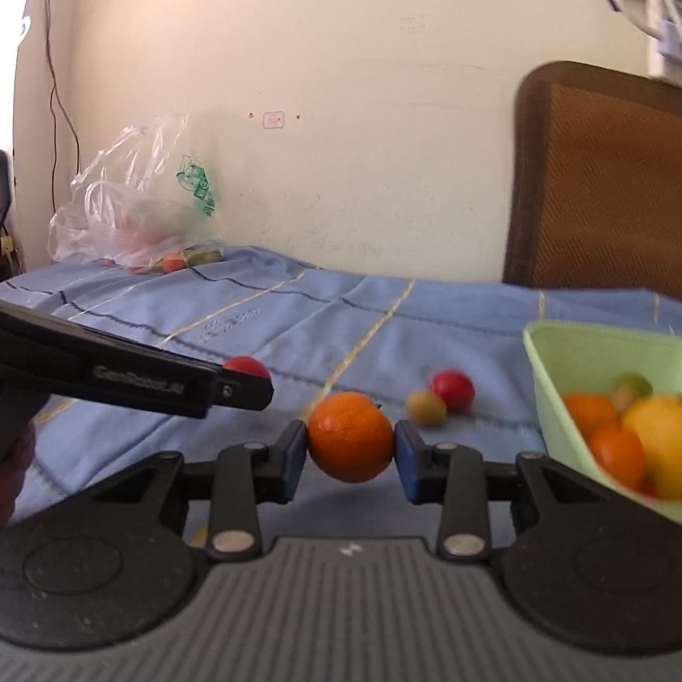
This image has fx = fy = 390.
Which is the smaller physical object here, the red tomato @ 451,384 or the plastic bag @ 142,202?
Options: the red tomato | the plastic bag

the red tomato

In the photo, is the pale green plastic basket @ 574,358 further right or further left than the blue cloth @ 283,311?
Options: left | right

right

Across the image, toward the plastic bag @ 142,202, which way does the pale green plastic basket @ 574,358 need to go? Left or right?
Options: right | left

left

In the frame, is the red tomato @ 451,384 to the right or to the left of the pale green plastic basket @ 574,358?
Options: left | right

left

If the gripper picked up the blue cloth @ 283,311, would it bring it closer to the camera or farther from the camera to place it at the red tomato @ 451,384?
Options: closer | farther

closer

Toward the pale green plastic basket @ 574,358 in the image: is the plastic bag @ 142,202 moved up or down?
Options: down | up

down

